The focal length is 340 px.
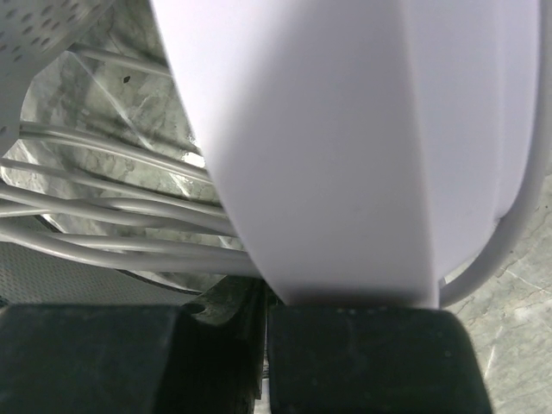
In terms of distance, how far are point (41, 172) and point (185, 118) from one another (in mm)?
81

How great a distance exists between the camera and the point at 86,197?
0.166 m

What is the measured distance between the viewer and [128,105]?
13.6cm

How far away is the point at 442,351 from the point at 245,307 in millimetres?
52

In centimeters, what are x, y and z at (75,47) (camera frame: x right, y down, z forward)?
(-7.8, -5.9, 12.6)

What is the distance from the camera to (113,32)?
0.122m

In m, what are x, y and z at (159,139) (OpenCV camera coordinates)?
(-0.052, -0.028, 0.142)

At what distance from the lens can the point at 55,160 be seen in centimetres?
15.7

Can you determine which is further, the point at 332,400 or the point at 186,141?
the point at 186,141

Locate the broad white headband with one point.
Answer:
(346,147)

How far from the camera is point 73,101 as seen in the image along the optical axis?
139mm

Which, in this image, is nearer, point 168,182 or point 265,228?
point 265,228

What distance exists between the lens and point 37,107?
144mm

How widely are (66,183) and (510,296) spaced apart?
8.55 inches

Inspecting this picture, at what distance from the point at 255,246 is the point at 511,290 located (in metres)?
0.146

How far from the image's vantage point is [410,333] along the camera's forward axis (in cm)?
3.2

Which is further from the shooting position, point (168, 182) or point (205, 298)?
point (168, 182)

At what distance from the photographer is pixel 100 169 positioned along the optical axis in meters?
0.156
